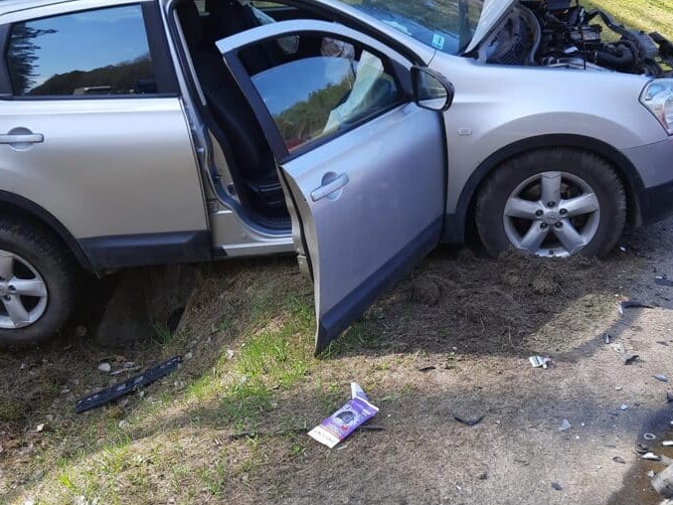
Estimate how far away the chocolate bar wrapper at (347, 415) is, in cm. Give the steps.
Opposite edges: (363, 390), (318, 443)
Actual size ~ 30.1 cm
Size in pixels = sqrt((363 - 318)**2 + (443 - 390)**2) = 70 px
Focal length ~ 780 px
Distance = focal length * actual size / size in pixels = 780 * 30.1 / 70 = 335.4 cm
